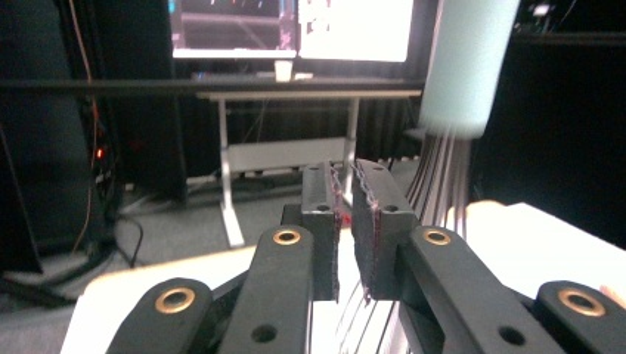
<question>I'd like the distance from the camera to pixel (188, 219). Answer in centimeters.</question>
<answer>175.3</answer>
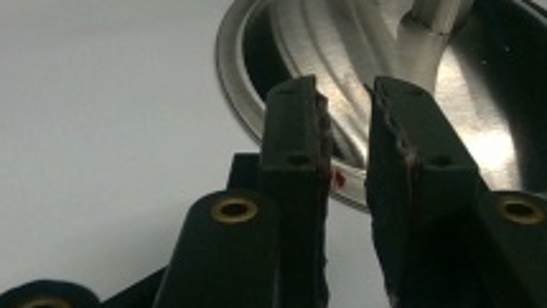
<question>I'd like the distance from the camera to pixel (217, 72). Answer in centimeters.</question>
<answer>18.3</answer>
